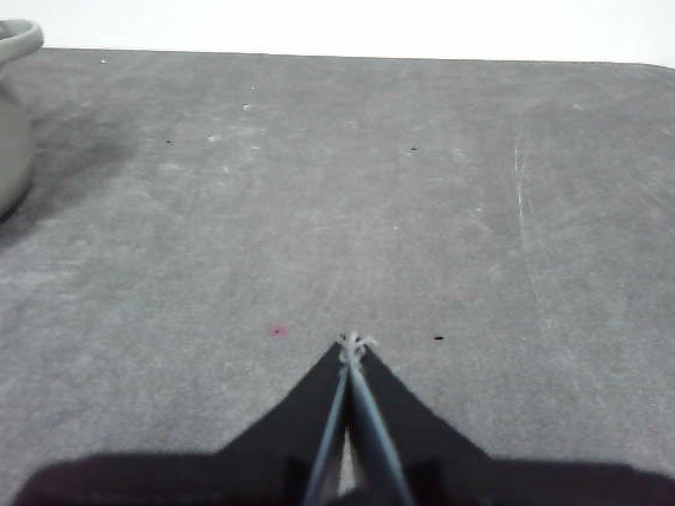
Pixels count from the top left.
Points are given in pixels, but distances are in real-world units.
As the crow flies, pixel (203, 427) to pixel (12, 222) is 23.3 cm.
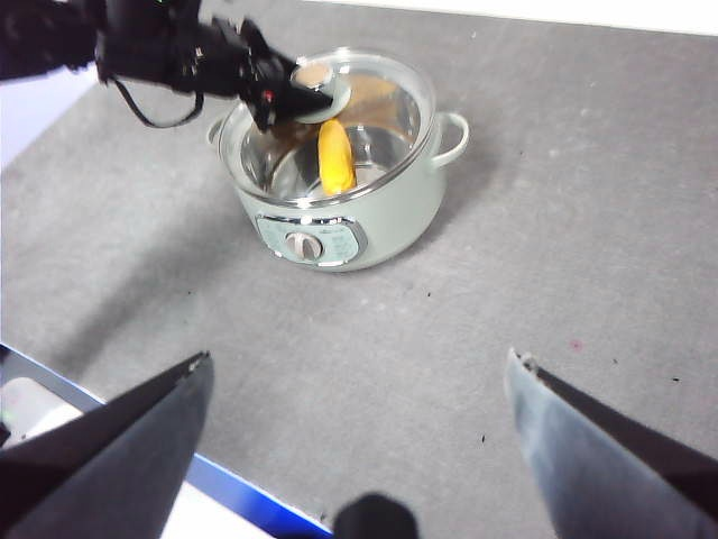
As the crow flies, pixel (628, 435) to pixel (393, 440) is 41.8 cm.
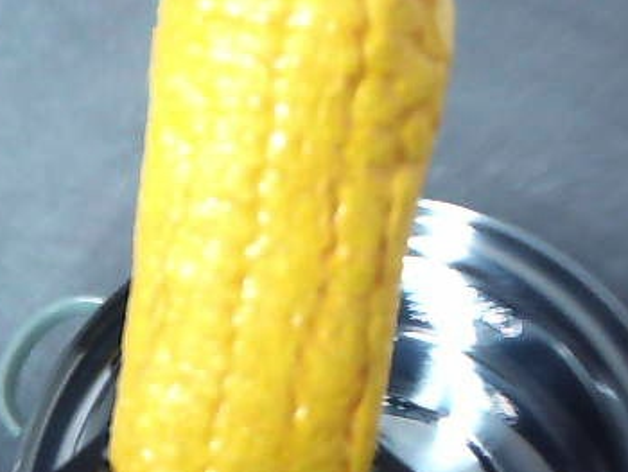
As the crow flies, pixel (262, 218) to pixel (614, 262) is 37.6 cm.
